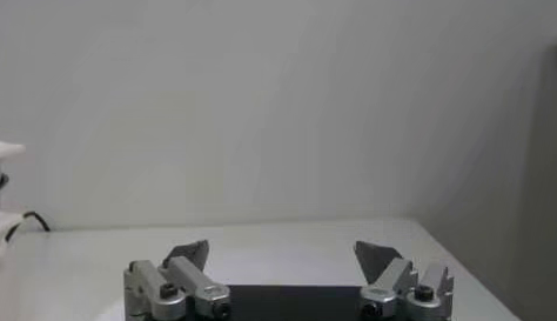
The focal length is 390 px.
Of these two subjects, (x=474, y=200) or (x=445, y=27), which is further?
(x=474, y=200)

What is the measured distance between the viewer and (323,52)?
0.602 m

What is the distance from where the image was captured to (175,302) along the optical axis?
0.458ft

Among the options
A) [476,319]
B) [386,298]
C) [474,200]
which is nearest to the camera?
[386,298]

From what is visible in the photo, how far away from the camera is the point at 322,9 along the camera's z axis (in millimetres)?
589

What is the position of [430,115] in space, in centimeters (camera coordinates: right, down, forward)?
(24.5, -7.2, 62.8)

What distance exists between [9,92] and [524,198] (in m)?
0.875

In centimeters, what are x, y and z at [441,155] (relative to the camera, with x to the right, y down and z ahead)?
(26.7, -0.8, 64.2)

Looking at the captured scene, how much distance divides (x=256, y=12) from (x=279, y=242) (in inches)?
13.81

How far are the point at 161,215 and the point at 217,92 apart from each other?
0.752 ft

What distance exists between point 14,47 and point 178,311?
25.27 inches

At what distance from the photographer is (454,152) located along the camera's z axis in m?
0.641

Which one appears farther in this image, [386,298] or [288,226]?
[288,226]

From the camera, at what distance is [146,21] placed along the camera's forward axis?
1.932 ft

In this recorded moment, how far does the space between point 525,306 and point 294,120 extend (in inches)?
21.26

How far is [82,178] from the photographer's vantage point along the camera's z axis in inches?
24.83

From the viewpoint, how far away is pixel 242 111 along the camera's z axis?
24.31 inches

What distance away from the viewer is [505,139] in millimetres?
640

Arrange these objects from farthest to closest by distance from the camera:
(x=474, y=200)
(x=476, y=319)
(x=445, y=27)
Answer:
(x=474, y=200)
(x=445, y=27)
(x=476, y=319)

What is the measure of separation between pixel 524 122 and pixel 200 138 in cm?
52.8

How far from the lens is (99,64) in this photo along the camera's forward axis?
601 millimetres

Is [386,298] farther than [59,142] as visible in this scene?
No

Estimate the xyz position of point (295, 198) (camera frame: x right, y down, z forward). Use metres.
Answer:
(0.028, 0.063, 0.648)
